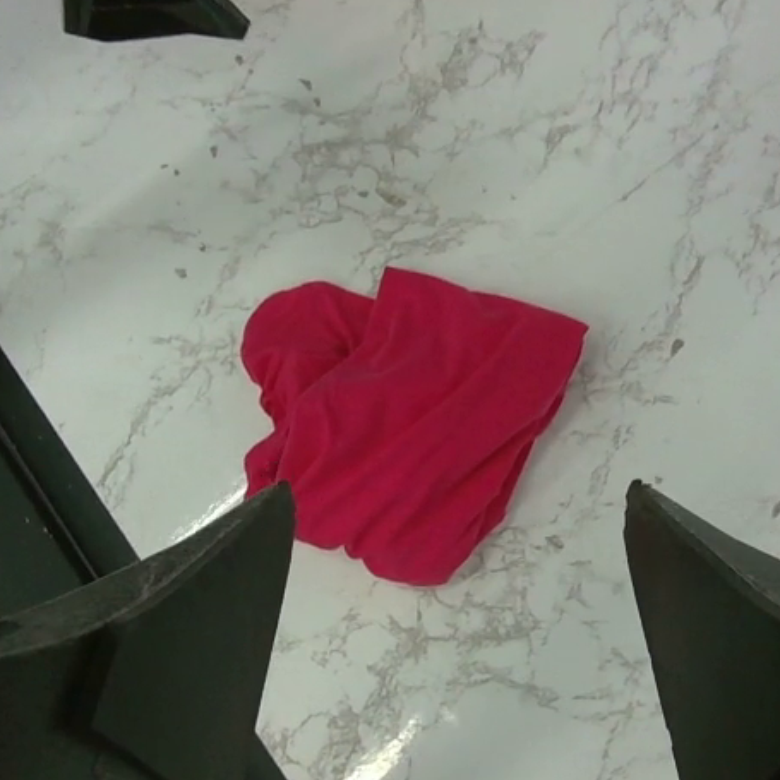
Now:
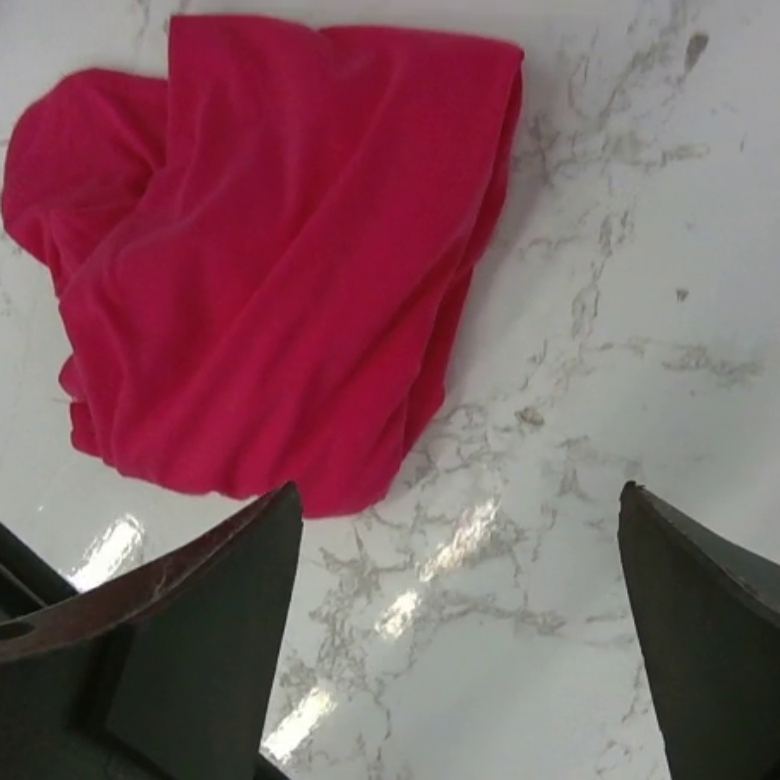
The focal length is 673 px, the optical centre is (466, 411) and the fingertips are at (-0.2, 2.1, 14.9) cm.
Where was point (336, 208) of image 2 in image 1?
[475, 384]
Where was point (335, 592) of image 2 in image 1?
[391, 651]
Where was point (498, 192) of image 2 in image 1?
[560, 398]
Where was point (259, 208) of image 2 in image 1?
[428, 375]
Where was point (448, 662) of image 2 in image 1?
[466, 720]
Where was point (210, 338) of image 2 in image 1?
[381, 442]
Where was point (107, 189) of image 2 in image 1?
[322, 348]
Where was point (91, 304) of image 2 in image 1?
[319, 406]
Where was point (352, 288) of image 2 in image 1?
[474, 431]
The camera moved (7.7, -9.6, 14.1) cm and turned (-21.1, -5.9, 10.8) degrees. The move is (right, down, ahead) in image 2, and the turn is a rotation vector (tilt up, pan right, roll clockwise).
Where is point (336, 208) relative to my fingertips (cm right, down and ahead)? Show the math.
Match in image 1: (475, 384)
Lens distortion: small
With the camera's turn undone = (475, 384) rotated by (21.1, 5.9, -10.8) degrees = (518, 112)
Disparity in x = 518 - 336 = 182 px
Pixels from centre = 518 - 466 = 52 px
Depth = (focal length · move right - pixels from centre · move ahead) / disparity = (673 · 7.7 - 52 · 14.1) / 182 = (5182.1 - 733.2) / 182 = 4448.9 / 182 = 24.4 cm
Right of the camera = (x - centre x) · depth / focal length = (336 - 466) · 24.4 / 673 = -4.7 cm
Down from the camera = (y - centre y) · depth / focal length = (208 - 411) · 24.4 / 673 = -7.4 cm
From the fingertips = (right, down, depth) - fingertips = (-4.7, -7.4, 24.4) - (-0.2, 2.1, 14.9) = (-4.5, -9.5, 9.5) cm
Is that point where the fingertips would close? no
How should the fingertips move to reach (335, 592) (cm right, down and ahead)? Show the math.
Match in image 1: (391, 651)
Lens distortion: small
With the camera's turn undone = (391, 651) rotated by (21.1, 5.9, -10.8) degrees = (484, 397)
Disparity in y = 397 - 592 = -195 px
Pixels from centre = 397 - 411 = -14 px
Depth = (focal length · move down - pixels from centre · move ahead) / disparity = (673 · (-9.6) - (-14) · 14.1) / (-195) = (-6460.8 - (-197.4)) / (-195) = -6263.4 / (-195) = 32.1 cm
Right of the camera = (x - centre x) · depth / focal length = (335 - 466) · 32.1 / 673 = -6.2 cm
Down from the camera = (y - centre y) · depth / focal length = (592 - 411) · 32.1 / 673 = 8.6 cm
From the fingertips = (right, down, depth) - fingertips = (-6.2, 8.6, 32.1) - (-0.2, 2.1, 14.9) = (-6.0, 6.5, 17.2) cm
Is that point where the fingertips would close? no
